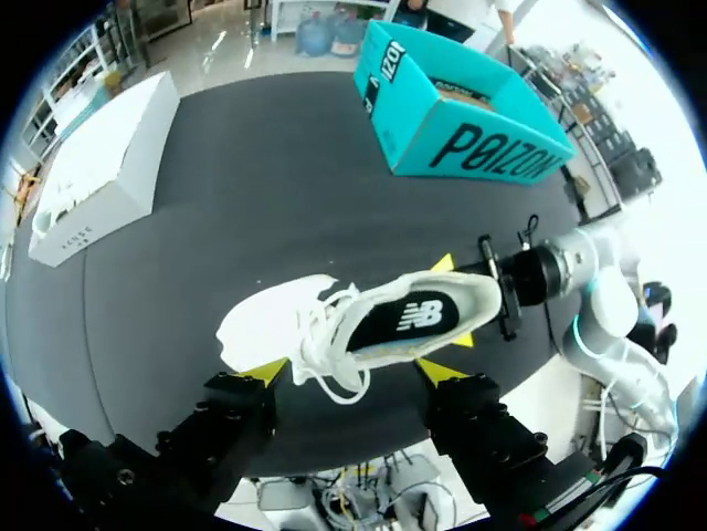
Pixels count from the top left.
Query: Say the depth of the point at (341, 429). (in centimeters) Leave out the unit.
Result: 24.7
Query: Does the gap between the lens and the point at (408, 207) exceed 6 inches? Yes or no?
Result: Yes.
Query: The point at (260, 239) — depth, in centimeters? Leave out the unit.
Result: 27.5
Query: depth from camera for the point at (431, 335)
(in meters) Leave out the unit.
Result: 0.250
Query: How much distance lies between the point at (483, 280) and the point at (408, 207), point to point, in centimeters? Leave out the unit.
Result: 16.4
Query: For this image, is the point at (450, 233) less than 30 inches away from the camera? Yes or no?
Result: Yes.
